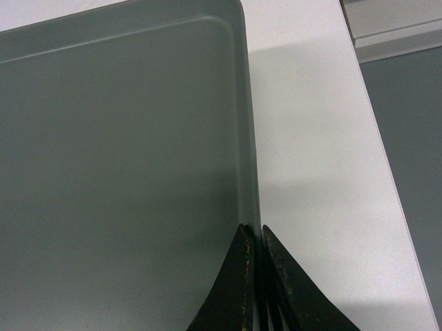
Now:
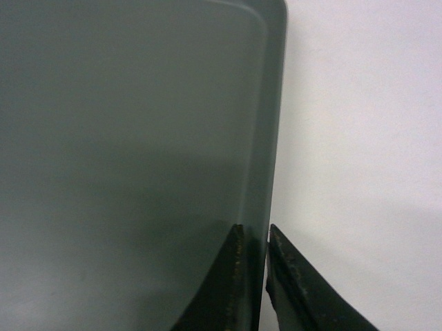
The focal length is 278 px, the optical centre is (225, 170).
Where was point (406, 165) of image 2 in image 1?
[250, 40]
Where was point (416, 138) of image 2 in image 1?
[254, 25]
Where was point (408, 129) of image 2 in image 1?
[250, 23]
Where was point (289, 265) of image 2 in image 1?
on the gripper
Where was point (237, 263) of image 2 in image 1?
on the gripper
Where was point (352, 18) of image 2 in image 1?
out of view
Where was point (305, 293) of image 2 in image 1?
on the gripper
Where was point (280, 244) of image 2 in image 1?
on the gripper
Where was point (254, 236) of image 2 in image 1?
on the gripper
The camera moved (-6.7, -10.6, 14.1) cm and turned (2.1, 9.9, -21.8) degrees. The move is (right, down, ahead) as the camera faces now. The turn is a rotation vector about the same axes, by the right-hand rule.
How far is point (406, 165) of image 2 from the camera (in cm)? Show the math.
Same point in image 1: (250, 40)
Lens distortion: small
With the camera's turn undone = (250, 40) rotated by (-2.1, -9.9, 21.8) degrees = (246, 63)
Disparity in x = 246 - 406 = -160 px
Pixels from centre = 246 - 225 = 21 px
Depth = (focal length × move right - pixels from centre × move ahead) / disparity = (278 × (-6.7) - 21 × 14.1) / (-160) = (-1862.6 - 296.1) / (-160) = -2158.7 / (-160) = 13.5 cm
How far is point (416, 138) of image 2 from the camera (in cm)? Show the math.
Same point in image 1: (254, 25)
Lens distortion: small
With the camera's turn undone = (254, 25) rotated by (-2.1, -9.9, 21.8) degrees = (255, 51)
Disparity in x = 255 - 416 = -161 px
Pixels from centre = 255 - 225 = 30 px
Depth = (focal length × move right - pixels from centre × move ahead) / disparity = (278 × (-6.7) - 30 × 14.1) / (-161) = (-1862.6 - 423) / (-161) = -2285.6 / (-161) = 14.2 cm
